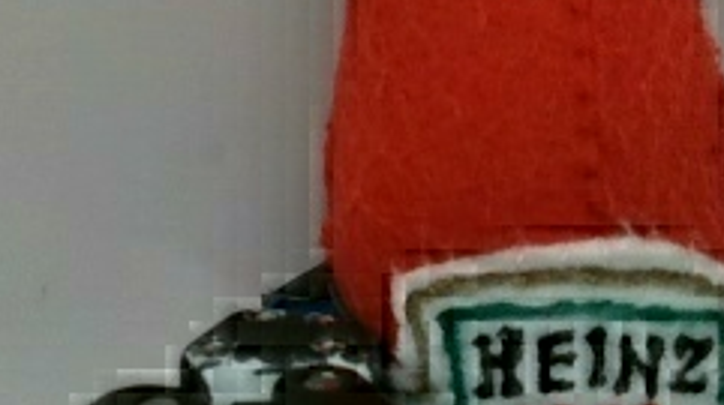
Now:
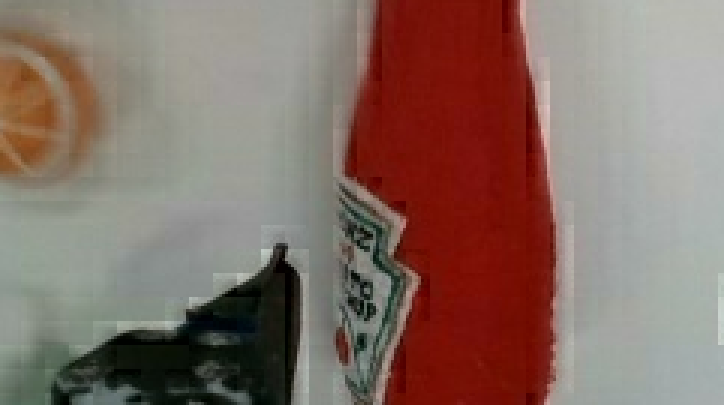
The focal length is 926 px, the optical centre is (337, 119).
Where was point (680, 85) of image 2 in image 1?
out of view
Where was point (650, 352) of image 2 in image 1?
out of view
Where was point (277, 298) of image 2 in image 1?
on the gripper
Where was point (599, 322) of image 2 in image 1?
out of view
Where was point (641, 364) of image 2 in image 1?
out of view
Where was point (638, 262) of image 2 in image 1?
out of view
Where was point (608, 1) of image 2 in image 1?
out of view
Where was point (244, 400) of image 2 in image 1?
on the gripper
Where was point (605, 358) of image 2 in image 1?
out of view
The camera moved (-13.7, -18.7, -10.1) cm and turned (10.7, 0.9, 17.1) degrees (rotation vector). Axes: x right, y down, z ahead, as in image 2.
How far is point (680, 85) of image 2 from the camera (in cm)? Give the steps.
Match in image 1: out of view, so can't triangulate
Depth by eye: about 29.2 cm
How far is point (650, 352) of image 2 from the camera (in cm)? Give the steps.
Match in image 1: out of view, so can't triangulate
Depth by eye: about 28.6 cm
